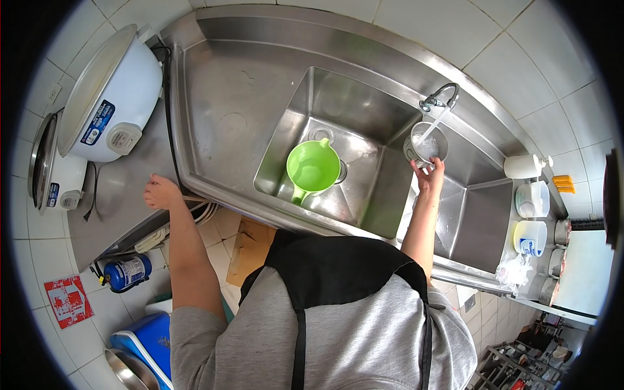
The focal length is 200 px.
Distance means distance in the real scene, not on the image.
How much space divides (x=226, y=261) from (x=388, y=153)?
4.072 feet

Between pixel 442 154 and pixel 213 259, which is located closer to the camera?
pixel 442 154

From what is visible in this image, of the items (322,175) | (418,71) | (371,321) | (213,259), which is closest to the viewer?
(371,321)

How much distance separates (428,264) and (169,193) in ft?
2.044

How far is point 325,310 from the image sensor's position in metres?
0.209

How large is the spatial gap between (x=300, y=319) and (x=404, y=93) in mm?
682

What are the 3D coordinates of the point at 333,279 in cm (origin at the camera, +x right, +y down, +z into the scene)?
(2.4, 10.7, 25.1)

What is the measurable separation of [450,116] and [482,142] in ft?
0.594

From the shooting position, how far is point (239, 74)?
537 millimetres

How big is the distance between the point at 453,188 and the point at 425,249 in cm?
70.7

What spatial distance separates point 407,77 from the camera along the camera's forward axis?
53.0cm

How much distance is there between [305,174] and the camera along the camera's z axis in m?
0.826

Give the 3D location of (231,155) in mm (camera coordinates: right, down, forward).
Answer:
(-230, -121, 503)

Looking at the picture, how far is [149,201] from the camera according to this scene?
0.396 m

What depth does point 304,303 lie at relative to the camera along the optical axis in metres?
0.212

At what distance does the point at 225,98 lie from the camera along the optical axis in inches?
20.51

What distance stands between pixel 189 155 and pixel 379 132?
2.581 ft

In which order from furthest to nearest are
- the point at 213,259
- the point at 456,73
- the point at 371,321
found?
the point at 213,259 → the point at 456,73 → the point at 371,321

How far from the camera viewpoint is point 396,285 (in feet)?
0.760

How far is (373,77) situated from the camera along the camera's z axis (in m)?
0.553

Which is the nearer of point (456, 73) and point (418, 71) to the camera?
point (456, 73)

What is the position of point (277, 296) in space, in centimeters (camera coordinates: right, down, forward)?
(-4.5, 11.6, 21.8)
